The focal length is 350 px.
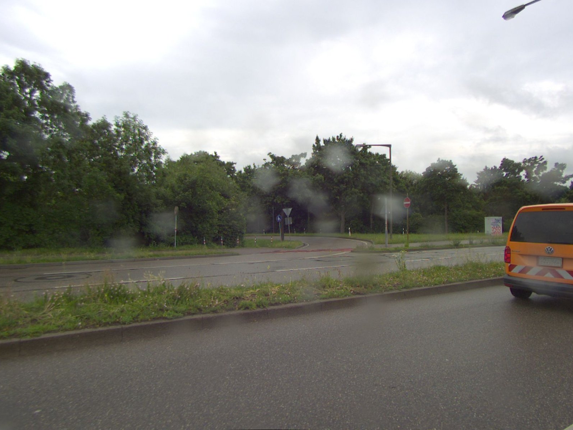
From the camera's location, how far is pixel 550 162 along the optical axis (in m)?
54.2

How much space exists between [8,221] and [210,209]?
1292cm

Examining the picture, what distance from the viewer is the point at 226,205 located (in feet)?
105

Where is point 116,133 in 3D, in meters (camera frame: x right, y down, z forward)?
(-10.01, -4.61, 20.35)

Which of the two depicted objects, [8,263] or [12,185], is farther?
[12,185]

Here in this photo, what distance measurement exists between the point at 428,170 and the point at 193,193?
43581mm

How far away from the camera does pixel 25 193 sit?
17.6m

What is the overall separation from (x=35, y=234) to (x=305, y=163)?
3580 centimetres

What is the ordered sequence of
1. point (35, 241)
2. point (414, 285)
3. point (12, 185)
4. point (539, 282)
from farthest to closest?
point (35, 241) → point (12, 185) → point (414, 285) → point (539, 282)

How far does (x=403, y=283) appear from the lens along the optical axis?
7116mm

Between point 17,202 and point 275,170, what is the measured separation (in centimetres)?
2574

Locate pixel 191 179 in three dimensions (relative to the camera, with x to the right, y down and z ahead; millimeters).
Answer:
(-7086, -2543, 26059)

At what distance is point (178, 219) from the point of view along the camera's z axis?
25.6m

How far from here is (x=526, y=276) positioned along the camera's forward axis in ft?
18.3

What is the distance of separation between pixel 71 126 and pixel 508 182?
61.0 metres

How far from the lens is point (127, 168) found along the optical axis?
19.3 m

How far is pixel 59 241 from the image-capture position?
20773mm

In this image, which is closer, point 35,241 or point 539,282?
point 539,282

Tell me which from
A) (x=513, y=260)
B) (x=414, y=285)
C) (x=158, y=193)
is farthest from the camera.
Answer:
(x=158, y=193)

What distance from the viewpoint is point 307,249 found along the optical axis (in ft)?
65.6

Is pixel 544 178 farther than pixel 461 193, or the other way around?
pixel 461 193

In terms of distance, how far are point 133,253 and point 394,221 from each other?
52.0 m

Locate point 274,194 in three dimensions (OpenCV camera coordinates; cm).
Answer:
(-129, -214, 3801)
